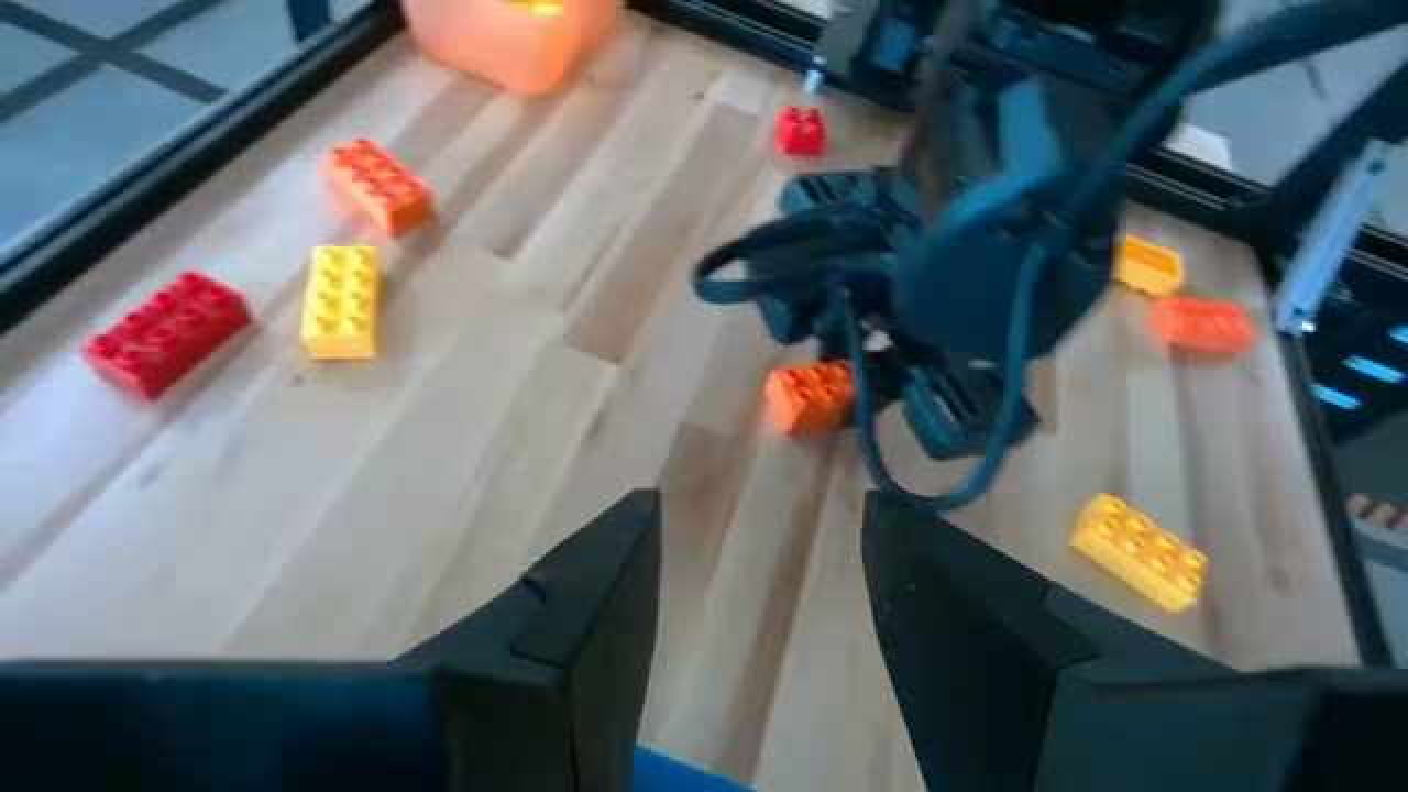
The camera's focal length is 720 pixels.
> If one person said the yellow brick at 1147,557 is left of the orange block at 375,179 and another said the orange block at 375,179 is left of the yellow brick at 1147,557, which claim would be wrong, the second claim or the first claim?
the first claim
> Seen from the camera, which direction should I sweep my arm to get from the orange brick at 1195,322 over to the orange block at 375,179: right or left?
left
